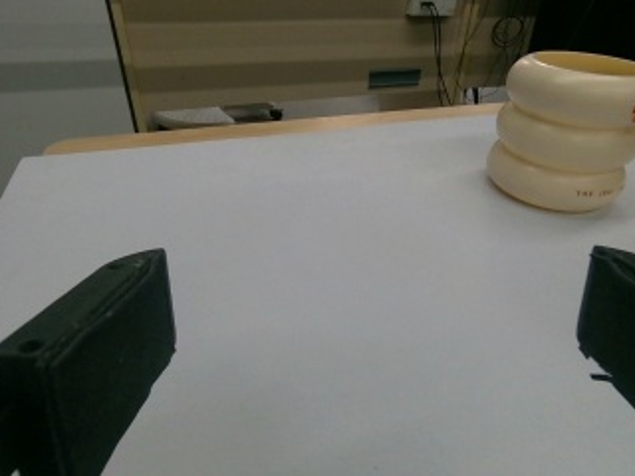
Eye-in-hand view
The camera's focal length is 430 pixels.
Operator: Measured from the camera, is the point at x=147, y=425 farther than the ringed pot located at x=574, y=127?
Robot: No.
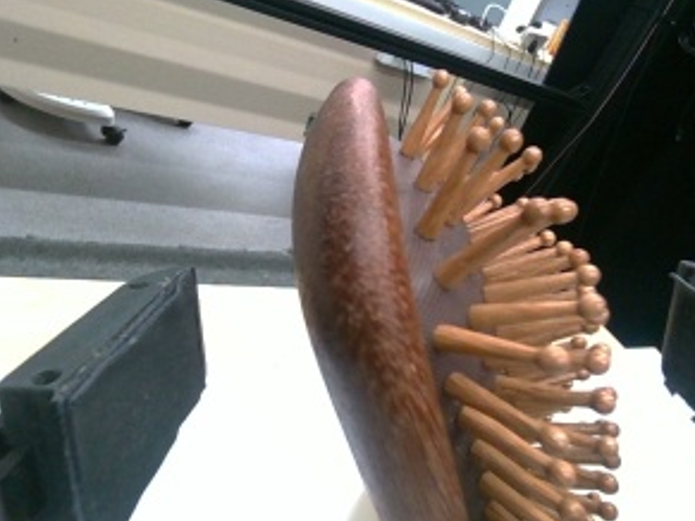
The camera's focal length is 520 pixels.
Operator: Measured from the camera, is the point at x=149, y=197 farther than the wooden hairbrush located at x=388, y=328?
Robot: Yes.
